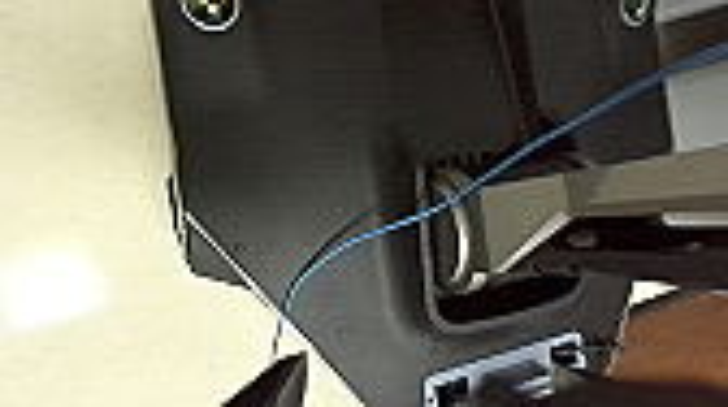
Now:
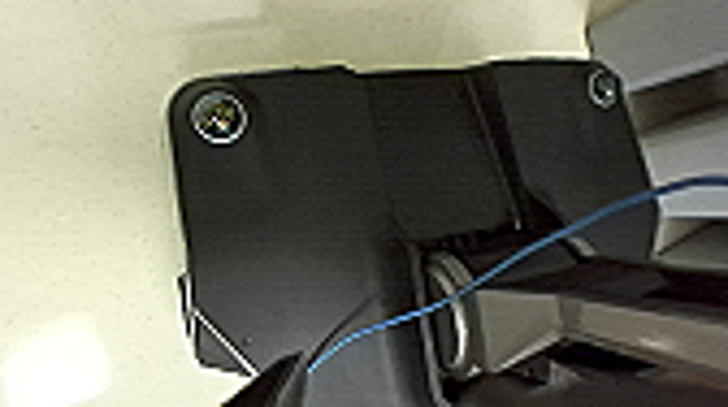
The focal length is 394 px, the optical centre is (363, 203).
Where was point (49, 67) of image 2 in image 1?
out of view
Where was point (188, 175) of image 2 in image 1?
[175, 64]
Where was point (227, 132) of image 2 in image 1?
[219, 18]
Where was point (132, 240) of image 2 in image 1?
[118, 148]
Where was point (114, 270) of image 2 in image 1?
[101, 179]
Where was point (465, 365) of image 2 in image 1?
[465, 277]
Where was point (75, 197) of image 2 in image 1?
[55, 98]
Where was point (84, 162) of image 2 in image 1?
[62, 60]
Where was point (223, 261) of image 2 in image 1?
[213, 163]
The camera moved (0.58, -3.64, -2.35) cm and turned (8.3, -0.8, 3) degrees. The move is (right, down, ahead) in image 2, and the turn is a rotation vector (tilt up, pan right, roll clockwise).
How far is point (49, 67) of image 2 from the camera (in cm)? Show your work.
Match in image 1: out of view, so can't triangulate
Estimated depth ≈ 62.1 cm
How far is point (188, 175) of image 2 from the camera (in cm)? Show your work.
Match in image 1: (175, 64)
Lens distortion: small
Corrected for the turn = (175, 64) rotated by (-8.3, 0.8, -3) degrees = (183, 135)
Disparity in y = 135 - 175 = -40 px
Pixels from centre = 135 - 203 = -68 px
Depth = (focal length × move down - pixels from centre × move ahead) / disparity = (394 × (-3.64) - (-68) × (-2.35)) / (-40) = (-1434.16 - 159.8) / (-40) = -1593.96 / (-40) = 39.8 cm
